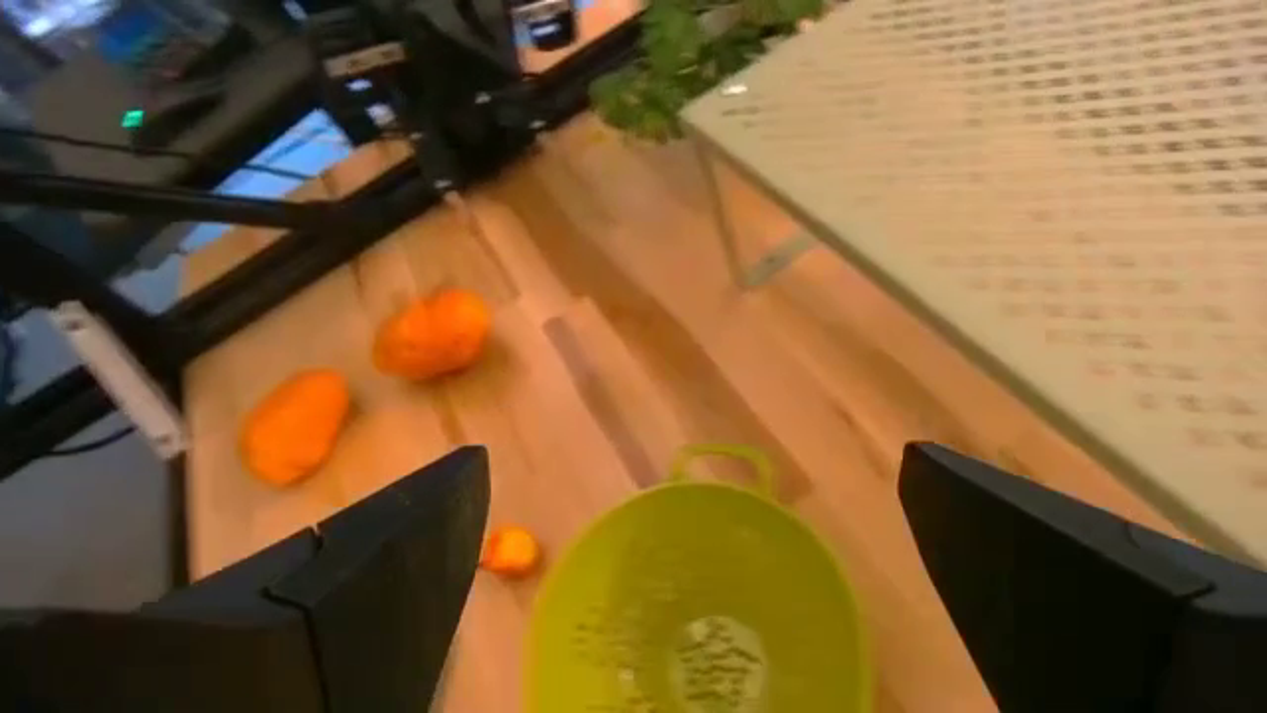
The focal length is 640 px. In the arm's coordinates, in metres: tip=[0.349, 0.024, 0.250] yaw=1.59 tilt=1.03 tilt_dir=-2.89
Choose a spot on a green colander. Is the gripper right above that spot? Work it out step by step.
Green colander: pixel (697, 620)
Going straight down, the gripper lands at: (852, 668)
Error right in the picture ≈ -0.079 m
Error up in the picture ≈ 0.037 m
Picture right, in the arm's axes = (cos(yaw), sin(yaw)) = (cos(1.59), sin(1.59)) = (-0.019, 1.000)
Picture up, in the arm's axes = (-sin(yaw), cos(yaw)) = (-1.000, -0.019)
Move = error right × picture right + error up × picture up = -0.079 × (-0.019, 1.000) + 0.037 × (-1.000, -0.019) = (-0.035, -0.080) m
New position = tip + move = (0.349, 0.024) + (-0.035, -0.080) = (0.314, -0.056) m
Distance to move = √((-0.035)² + (-0.080)²) = 0.087 m
Lined up (within 0.02 m)? 0.087 ≥ 0.02, so no
